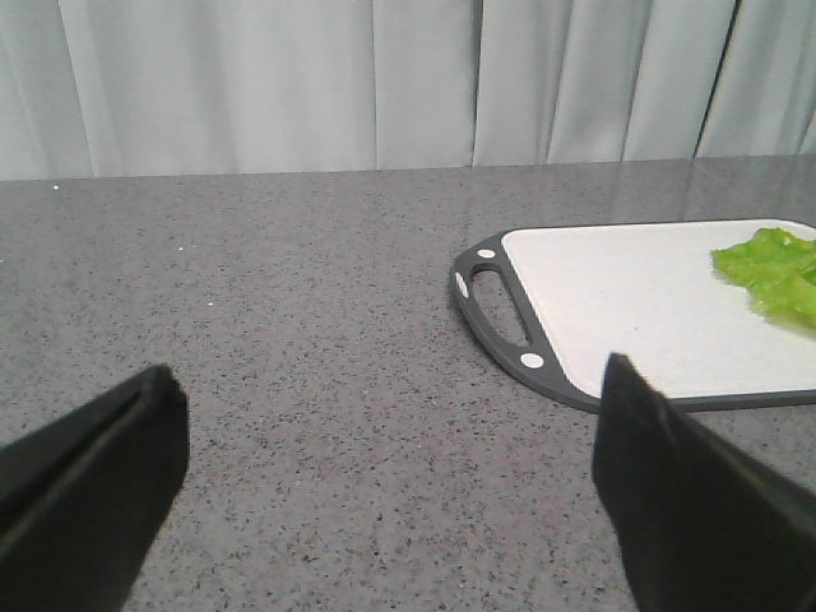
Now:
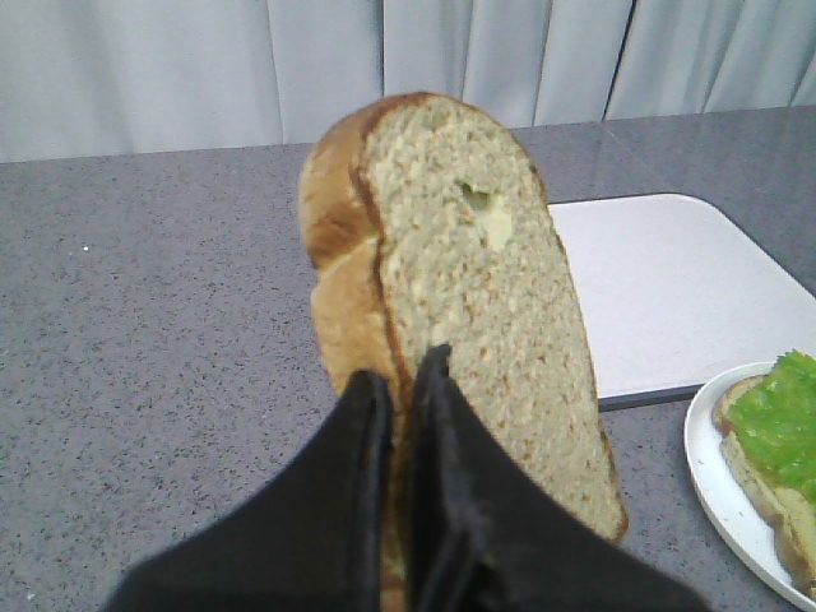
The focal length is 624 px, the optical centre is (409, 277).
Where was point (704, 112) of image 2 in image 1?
[799, 154]
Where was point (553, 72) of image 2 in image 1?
[644, 107]
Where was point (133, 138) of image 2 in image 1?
[238, 157]
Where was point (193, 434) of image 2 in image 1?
[296, 402]
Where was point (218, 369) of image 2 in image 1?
[319, 349]
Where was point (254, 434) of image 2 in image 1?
[356, 406]
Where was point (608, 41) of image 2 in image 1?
[700, 78]
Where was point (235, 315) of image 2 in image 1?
[334, 305]
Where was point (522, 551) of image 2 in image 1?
on the gripper
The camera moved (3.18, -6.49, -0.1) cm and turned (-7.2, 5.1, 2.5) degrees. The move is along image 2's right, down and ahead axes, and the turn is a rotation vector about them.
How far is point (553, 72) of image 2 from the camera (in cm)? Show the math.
Same point in image 1: (644, 107)
Lens distortion: small
Corrected for the turn = (644, 107) rotated by (7.2, -5.1, -2.5) degrees = (582, 16)
Parallax in y = 16 - 72 = -56 px
Pixels from centre = 16 - 277 = -261 px
Depth = (focal length · move down - pixels from centre · move ahead) / parallax = (624 · (-6.49) - (-261) · (-0.1)) / (-56) = (-4049.76 - 26.1) / (-56) = -4075.86 / (-56) = 72.8 cm
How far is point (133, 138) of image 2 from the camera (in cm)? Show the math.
Same point in image 1: (238, 157)
Lens distortion: small
Corrected for the turn = (238, 157) rotated by (7.2, -5.1, -2.5) degrees = (163, 78)
Parallax in y = 78 - 138 = -60 px
Pixels from centre = 78 - 277 = -199 px
Depth = (focal length · move down - pixels from centre · move ahead) / parallax = (624 · (-6.49) - (-199) · (-0.1)) / (-60) = (-4049.76 - 19.9) / (-60) = -4069.66 / (-60) = 67.8 cm
